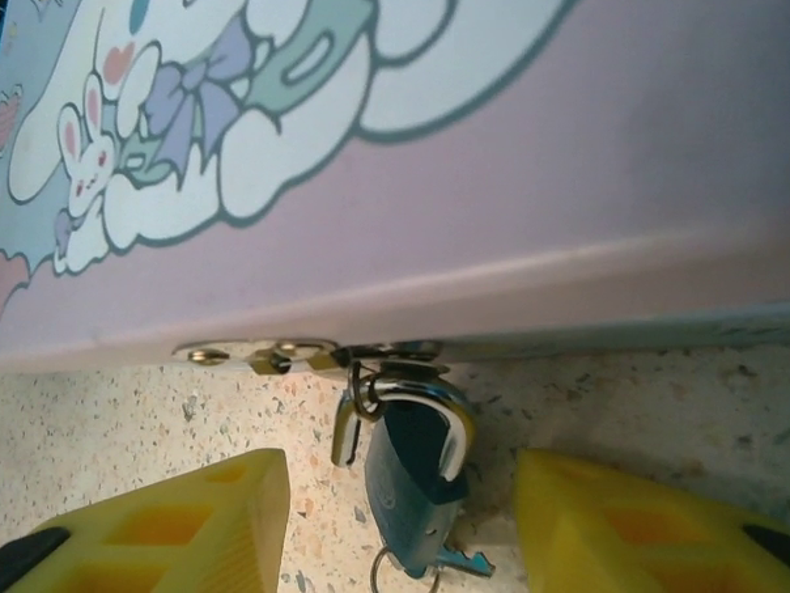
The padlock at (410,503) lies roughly 6 millimeters from the fingertips.
